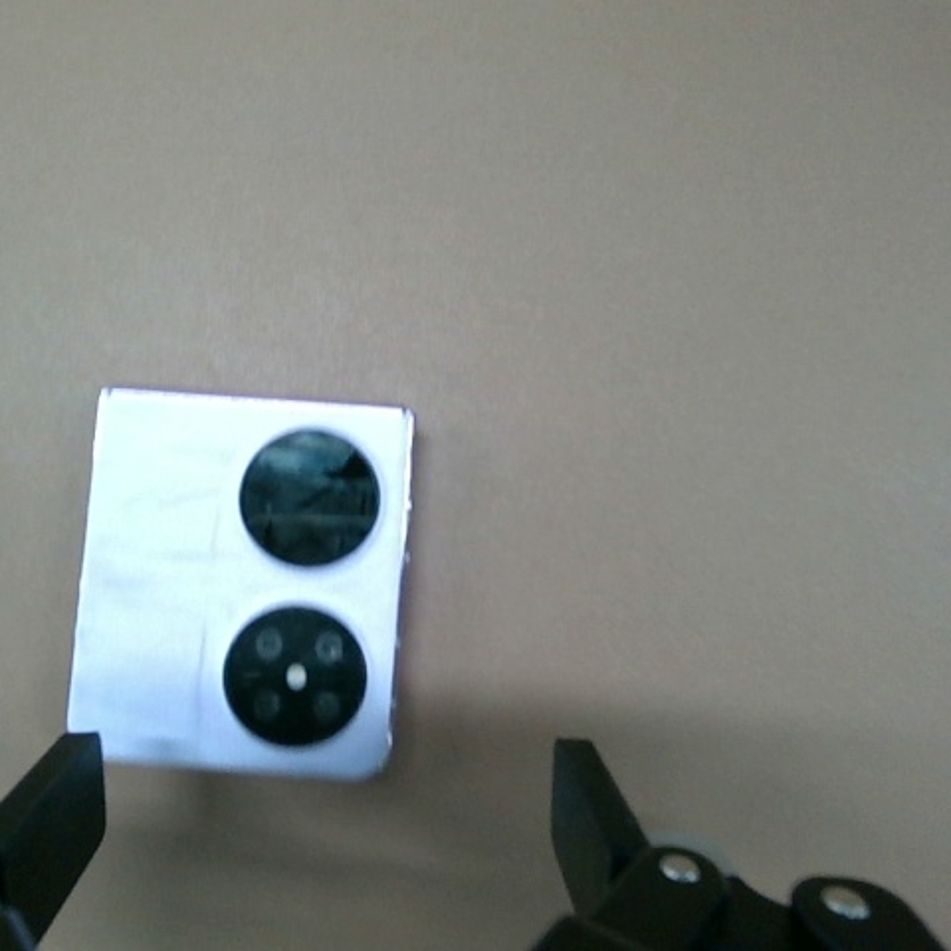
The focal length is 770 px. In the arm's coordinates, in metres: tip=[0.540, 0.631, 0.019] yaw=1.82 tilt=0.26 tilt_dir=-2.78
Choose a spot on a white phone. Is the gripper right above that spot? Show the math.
White phone: at (242, 579)
Where the gripper would land: (338, 749)
Offset right in the image ~ -0.021 m
Offset up in the image ~ 0.037 m
Image right, in the arm's axes = (cos(yaw), sin(yaw)) = (cos(1.82), sin(1.82)) = (-0.247, 0.969)
Image up, in the arm's axes = (-sin(yaw), cos(yaw)) = (-0.969, -0.247)
Move = offset right * image right + offset up * image up = -0.021 * (-0.247, 0.969) + 0.037 * (-0.969, -0.247) = (-0.031, -0.029) m
Target = tip + move = (0.540, 0.631) + (-0.031, -0.029) = (0.509, 0.602) m
Length of the move = sqrt((-0.031)**2 + (-0.029)**2) = 0.042 m
Lined up (within 0.02 m)? 0.042 >= 0.02, so no
